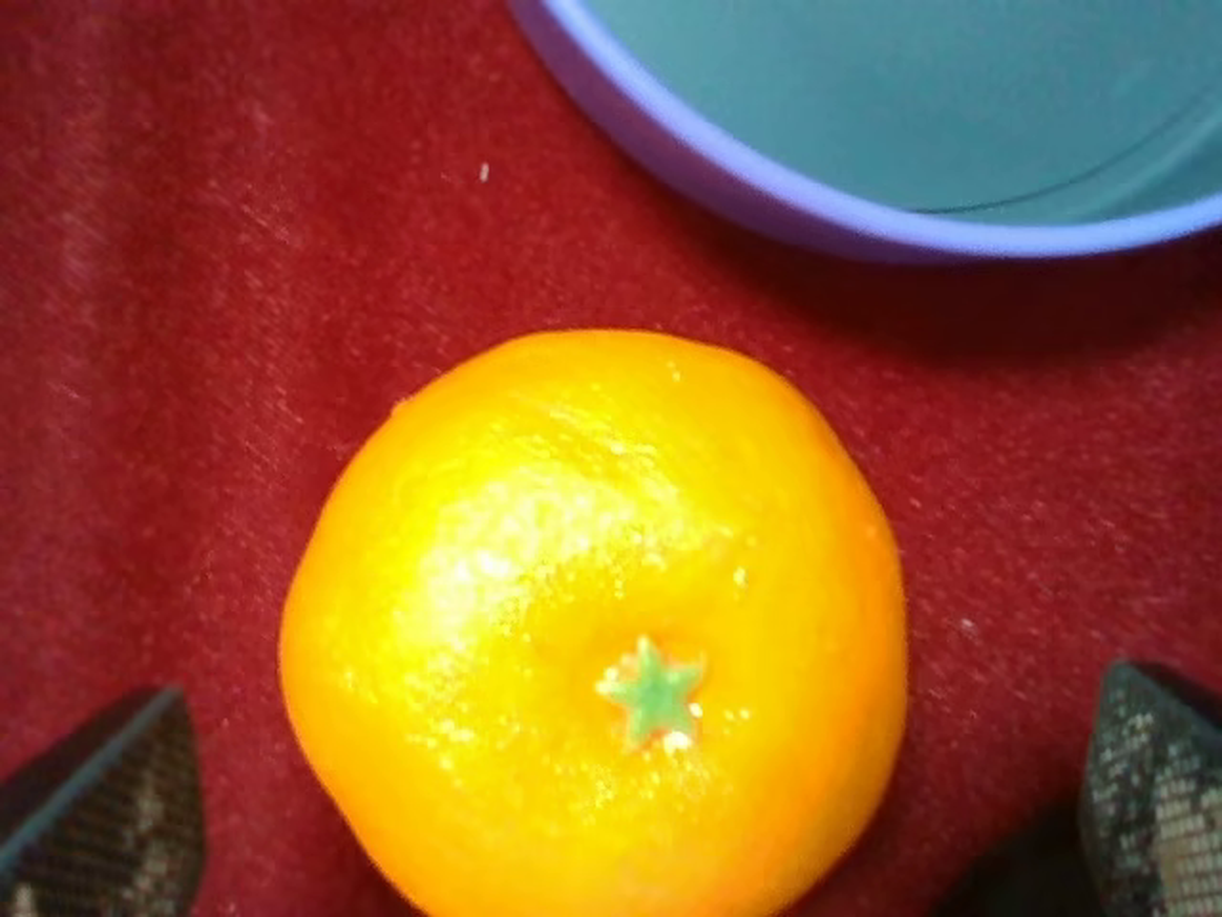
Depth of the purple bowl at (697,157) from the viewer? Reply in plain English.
The camera is 5 inches from the purple bowl at (697,157).

